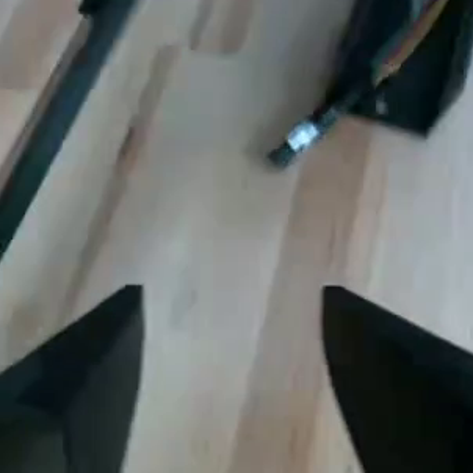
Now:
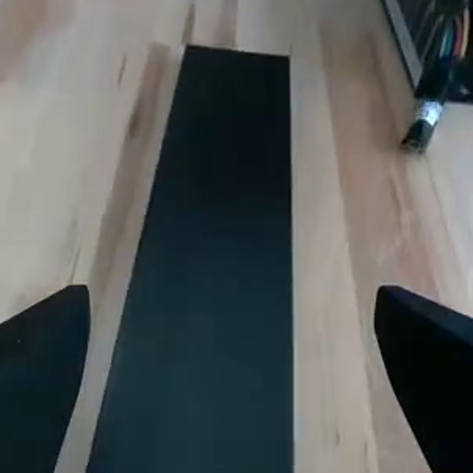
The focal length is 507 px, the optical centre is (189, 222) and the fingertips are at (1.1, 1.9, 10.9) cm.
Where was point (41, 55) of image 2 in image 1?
[64, 55]
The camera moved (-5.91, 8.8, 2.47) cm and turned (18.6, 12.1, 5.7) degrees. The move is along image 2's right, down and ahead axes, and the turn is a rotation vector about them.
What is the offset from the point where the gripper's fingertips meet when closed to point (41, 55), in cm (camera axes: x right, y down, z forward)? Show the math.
Match in image 1: (64, 55)
Lens distortion: small
Without the rotation = (64, 55) rotated by (-18.6, -12.1, -5.7) degrees = (-58, 238)
Parallax in y = 238 − 55 = 183 px
Pixels from centre = 238 − 222 = 16 px
Depth = (focal length × move down − pixels from centre × move ahead) / parallax = (507 × 8.8 − 16 × 2.47) / 183 = (4461.6 − 39.52) / 183 = 4422.08 / 183 = 24.2 cm
Right of the camera = (x − centre x) × depth / focal length = (41 − 189) × 24.2 / 507 = -7.1 cm
Down from the camera = (y − centre y) × depth / focal length = (55 − 222) × 24.2 / 507 = -8.0 cm
Offset = (right, down, depth) − fingertips = (-7.1, -8.0, 24.2) − (1.1, 1.9, 10.9) = (-8.2, -9.9, 13.3) cm
Between the fingers? no
